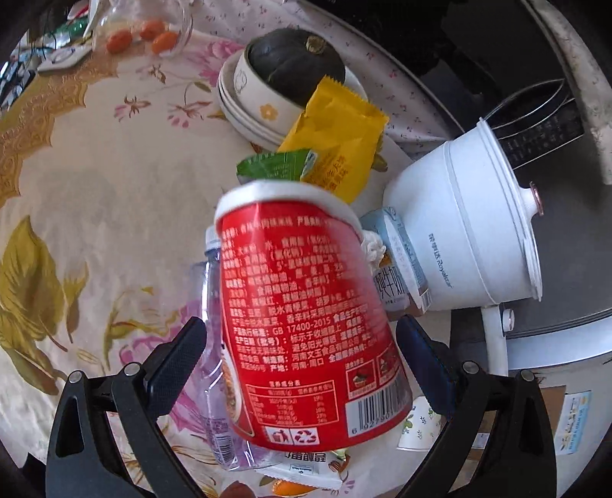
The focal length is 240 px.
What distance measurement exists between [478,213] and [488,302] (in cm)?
11.1

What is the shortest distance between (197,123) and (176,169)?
62 mm

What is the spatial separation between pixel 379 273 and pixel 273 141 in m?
0.17

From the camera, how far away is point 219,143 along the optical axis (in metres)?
0.21

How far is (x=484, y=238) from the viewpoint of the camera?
0.17 m

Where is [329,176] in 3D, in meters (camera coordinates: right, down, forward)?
(0.020, -0.056, 0.167)

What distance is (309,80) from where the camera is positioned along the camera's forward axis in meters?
0.17

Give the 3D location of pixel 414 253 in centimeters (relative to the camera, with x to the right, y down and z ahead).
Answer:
(11.9, 0.0, 22.9)

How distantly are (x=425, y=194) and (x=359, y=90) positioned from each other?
0.14 meters

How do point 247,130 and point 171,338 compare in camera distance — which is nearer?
point 171,338

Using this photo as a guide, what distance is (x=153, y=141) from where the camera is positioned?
0.579 ft

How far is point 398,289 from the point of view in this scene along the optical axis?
222 mm

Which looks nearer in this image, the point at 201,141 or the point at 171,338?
the point at 171,338

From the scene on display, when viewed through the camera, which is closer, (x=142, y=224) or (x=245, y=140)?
(x=142, y=224)

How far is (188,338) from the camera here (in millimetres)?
91

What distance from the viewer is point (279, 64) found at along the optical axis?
0.506 ft

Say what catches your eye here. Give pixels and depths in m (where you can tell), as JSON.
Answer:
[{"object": "red instant-noodle cup", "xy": [306, 326], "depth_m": 0.078}, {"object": "dark squash", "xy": [294, 64], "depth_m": 0.156}, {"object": "clear plastic bottle", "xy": [214, 344]}, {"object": "glass jar", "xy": [145, 30]}, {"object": "snack packet", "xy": [306, 467]}]

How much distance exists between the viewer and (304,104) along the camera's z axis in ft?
0.61
